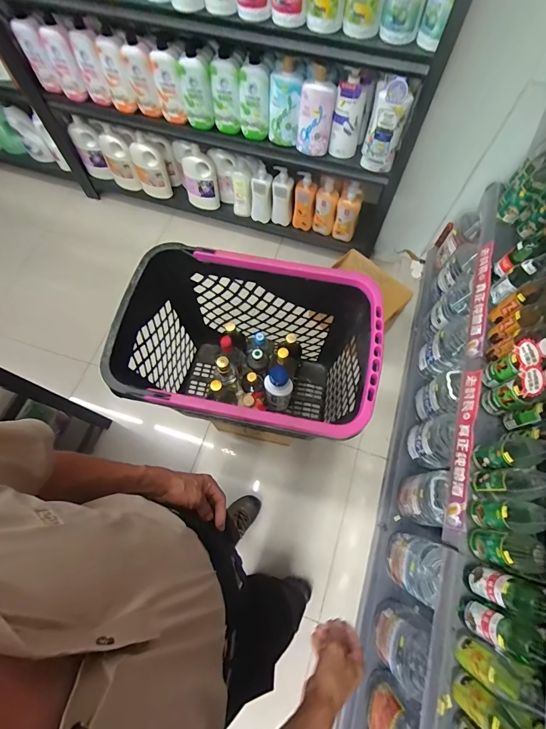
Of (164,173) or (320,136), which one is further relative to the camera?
(164,173)

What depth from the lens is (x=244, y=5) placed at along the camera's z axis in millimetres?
886

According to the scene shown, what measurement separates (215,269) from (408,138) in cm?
77.1

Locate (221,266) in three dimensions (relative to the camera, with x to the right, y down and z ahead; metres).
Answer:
(-0.124, -0.237, 0.825)

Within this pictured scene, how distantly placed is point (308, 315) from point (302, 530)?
82.6 cm

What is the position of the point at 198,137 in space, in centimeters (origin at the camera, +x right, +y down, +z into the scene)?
(-29.7, -90.0, 135.1)

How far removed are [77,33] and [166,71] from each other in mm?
348

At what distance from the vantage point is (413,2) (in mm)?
793

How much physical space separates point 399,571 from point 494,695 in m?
0.382

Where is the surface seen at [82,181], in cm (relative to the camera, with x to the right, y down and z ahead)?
(-100.1, -96.1, 178.8)

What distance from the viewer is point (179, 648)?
0.895 ft

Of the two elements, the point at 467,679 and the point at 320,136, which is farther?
the point at 320,136

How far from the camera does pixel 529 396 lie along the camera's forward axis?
0.747m

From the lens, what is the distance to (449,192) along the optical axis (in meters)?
1.322

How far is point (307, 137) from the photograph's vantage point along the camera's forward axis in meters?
1.164

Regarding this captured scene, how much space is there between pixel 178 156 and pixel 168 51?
0.459m

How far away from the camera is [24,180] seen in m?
1.862

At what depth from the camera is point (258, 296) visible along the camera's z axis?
902 millimetres

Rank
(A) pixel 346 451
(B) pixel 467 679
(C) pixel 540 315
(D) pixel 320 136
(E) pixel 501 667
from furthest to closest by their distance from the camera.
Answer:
(A) pixel 346 451 → (D) pixel 320 136 → (C) pixel 540 315 → (B) pixel 467 679 → (E) pixel 501 667

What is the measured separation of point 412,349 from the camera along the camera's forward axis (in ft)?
4.492

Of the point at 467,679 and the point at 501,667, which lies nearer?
the point at 501,667

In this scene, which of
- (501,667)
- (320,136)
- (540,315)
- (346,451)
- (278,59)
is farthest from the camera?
(346,451)

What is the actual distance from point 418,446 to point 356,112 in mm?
1073
